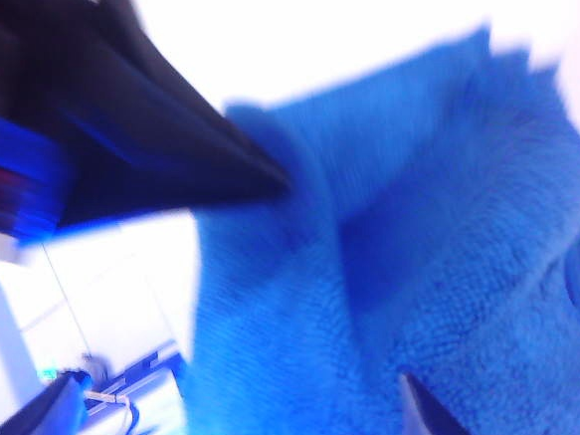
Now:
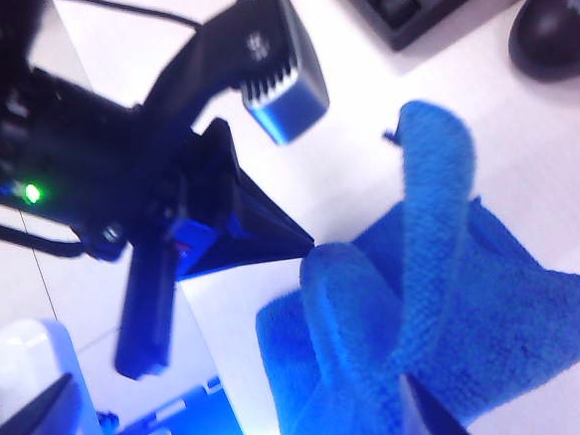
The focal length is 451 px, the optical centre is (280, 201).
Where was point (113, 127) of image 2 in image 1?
out of view
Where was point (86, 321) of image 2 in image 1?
[79, 262]
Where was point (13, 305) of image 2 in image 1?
hidden
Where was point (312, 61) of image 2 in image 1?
out of view
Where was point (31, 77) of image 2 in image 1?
moved
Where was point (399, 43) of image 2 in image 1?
out of view
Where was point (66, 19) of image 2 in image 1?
out of view
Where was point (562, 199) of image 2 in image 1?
out of view
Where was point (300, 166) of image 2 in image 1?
[271, 50]
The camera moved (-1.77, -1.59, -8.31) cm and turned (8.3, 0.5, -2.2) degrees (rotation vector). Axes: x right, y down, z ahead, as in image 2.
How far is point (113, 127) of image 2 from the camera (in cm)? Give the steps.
In image 1: out of view, so can't triangulate
Depth by eye ≈ 17.5 cm
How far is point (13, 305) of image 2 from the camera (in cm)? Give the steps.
In image 1: hidden, so can't triangulate
Depth by eye ≈ 131.4 cm
